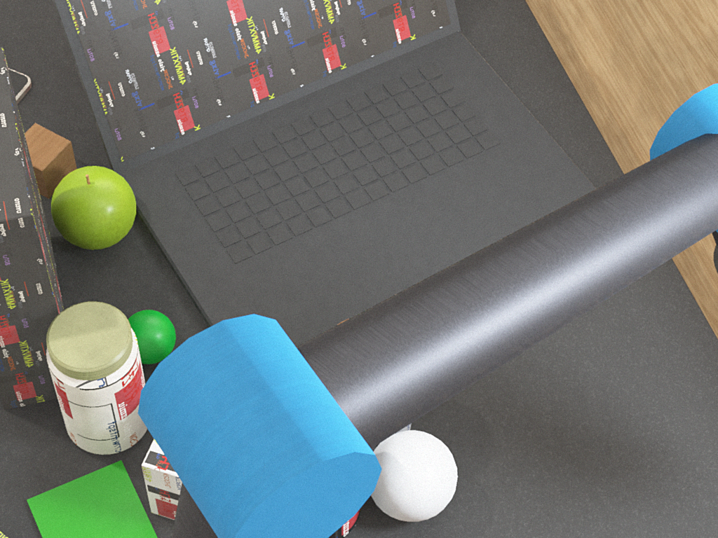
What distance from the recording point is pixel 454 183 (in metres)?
1.302

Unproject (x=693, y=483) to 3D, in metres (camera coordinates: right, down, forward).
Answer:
(0.255, 0.163, 1.149)

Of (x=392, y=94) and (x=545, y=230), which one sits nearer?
(x=545, y=230)

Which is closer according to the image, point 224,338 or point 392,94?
point 224,338

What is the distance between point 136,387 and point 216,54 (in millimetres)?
339

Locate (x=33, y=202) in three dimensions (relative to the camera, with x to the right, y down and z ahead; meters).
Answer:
(-0.228, -0.047, 1.057)

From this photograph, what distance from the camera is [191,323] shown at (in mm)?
1227

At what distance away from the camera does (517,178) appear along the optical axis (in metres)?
1.306

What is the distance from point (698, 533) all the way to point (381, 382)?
2.032ft

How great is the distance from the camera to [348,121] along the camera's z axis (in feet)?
4.397

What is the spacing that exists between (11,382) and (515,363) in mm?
395

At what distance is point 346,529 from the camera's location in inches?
43.44

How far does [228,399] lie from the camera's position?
0.534 m

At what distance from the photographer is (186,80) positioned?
1300mm

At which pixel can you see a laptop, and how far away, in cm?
(310, 146), 132.2 cm

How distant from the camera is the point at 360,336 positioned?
58.6 cm

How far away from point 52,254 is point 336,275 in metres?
0.232

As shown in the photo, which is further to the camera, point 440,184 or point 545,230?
point 440,184
